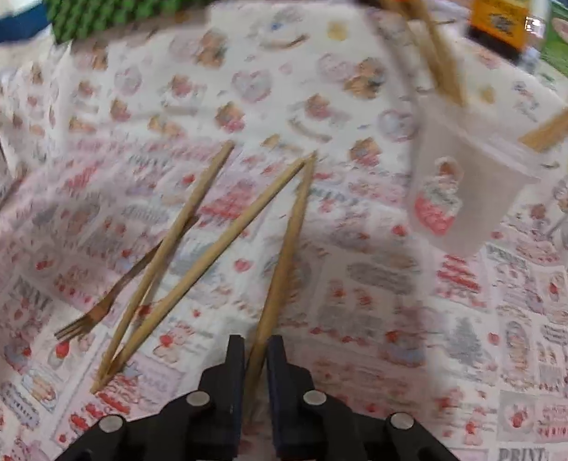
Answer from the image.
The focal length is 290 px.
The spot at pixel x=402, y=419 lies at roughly sixty-two millimetres from the camera.
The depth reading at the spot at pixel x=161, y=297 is one hundred forty-nine millimetres.
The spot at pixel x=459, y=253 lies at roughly one hundred eighty-seven millimetres from the camera.
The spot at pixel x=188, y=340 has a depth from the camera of one hundred thirty-three millimetres.
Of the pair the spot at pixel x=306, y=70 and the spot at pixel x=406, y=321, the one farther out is the spot at pixel x=306, y=70.
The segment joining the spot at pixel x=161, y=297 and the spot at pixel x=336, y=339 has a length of one hundred one millimetres.
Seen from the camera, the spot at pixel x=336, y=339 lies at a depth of one hundred thirty-nine millimetres.
